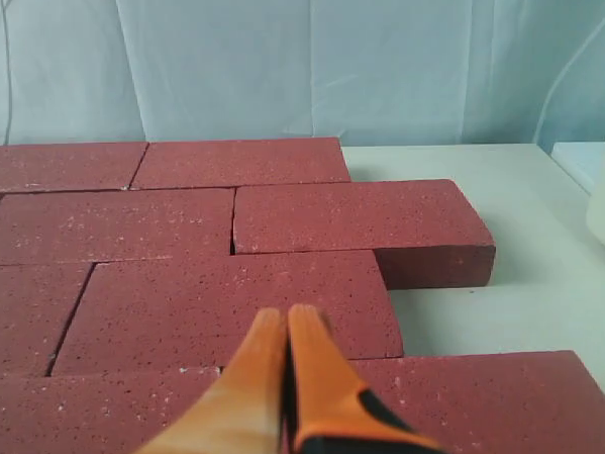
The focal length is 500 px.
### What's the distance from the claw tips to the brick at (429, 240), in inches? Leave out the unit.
13.6

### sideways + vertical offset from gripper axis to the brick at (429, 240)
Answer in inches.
5.0 to the right / 4.2 down

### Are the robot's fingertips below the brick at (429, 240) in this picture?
yes

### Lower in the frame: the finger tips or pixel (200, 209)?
the finger tips

